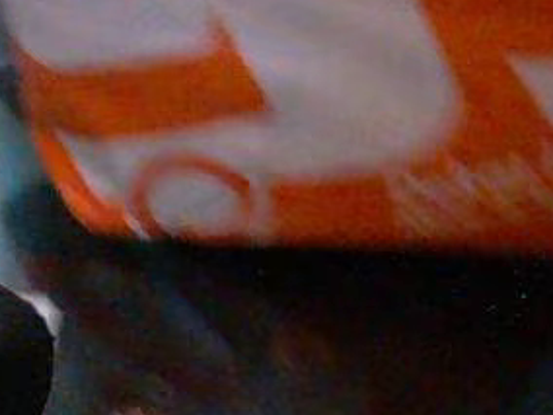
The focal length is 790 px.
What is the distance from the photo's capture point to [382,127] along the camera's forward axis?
0.332 meters

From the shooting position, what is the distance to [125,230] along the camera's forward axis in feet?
1.271

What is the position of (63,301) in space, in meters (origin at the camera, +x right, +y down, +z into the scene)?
(-0.103, 0.045, 0.372)

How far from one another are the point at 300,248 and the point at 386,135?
92mm

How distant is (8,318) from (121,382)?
0.258 metres

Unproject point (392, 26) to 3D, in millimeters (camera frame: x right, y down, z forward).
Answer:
(43, -68, 305)

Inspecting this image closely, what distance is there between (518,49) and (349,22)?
0.066m

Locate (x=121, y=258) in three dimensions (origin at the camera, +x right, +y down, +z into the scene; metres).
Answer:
(-0.080, 0.026, 0.395)

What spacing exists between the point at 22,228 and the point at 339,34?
205mm

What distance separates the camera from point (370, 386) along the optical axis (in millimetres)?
341

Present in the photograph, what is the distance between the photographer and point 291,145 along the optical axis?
0.340 m

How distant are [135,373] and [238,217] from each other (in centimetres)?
8.6

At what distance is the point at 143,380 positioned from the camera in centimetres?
33.8

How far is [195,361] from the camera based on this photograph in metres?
0.347

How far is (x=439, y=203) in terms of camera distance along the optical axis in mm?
355

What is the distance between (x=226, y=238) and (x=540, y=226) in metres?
0.147

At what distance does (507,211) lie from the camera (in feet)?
1.177

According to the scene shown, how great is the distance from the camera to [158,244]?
15.87 inches
